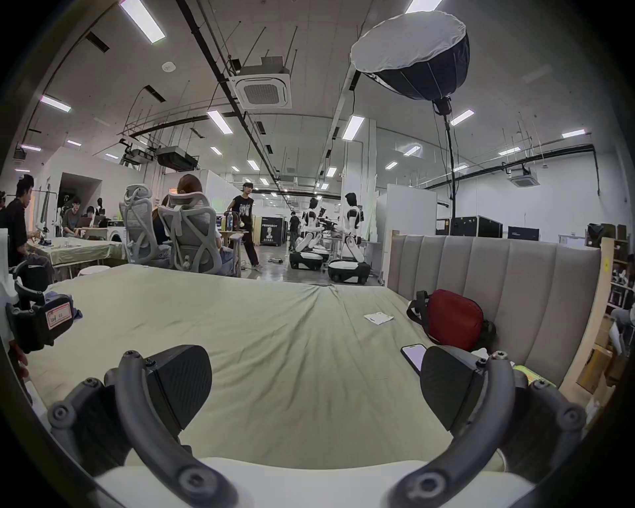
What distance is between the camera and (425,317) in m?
0.547

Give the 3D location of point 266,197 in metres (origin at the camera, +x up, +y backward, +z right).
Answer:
(2.301, -7.314, -2.092)

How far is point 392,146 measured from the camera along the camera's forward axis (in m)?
5.939

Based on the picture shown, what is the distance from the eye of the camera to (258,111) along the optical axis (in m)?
5.027

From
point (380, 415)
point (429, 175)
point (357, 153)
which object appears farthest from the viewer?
point (429, 175)

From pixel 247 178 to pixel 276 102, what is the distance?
5.032 metres

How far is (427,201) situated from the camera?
116.22 inches

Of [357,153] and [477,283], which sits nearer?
[477,283]

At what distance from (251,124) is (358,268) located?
520.0 centimetres

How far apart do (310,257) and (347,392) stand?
3.617 metres

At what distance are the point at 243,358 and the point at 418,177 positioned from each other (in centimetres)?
811.8

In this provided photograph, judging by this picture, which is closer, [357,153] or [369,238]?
[369,238]

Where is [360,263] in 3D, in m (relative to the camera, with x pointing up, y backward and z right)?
(-0.156, -3.125, 0.733)

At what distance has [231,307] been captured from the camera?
2.176 ft

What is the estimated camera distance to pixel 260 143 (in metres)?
5.991

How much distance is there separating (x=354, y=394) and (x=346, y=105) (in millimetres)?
6324

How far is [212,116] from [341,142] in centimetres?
444.3

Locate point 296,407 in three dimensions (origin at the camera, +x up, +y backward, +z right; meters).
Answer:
(-0.279, -0.269, -0.038)

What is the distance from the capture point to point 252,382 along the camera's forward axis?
31.6 cm

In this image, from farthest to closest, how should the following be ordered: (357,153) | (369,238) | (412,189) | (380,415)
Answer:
1. (357,153)
2. (369,238)
3. (412,189)
4. (380,415)

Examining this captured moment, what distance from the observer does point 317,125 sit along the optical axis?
5638mm

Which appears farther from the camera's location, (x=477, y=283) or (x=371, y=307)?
(x=371, y=307)

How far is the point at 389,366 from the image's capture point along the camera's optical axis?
398 mm
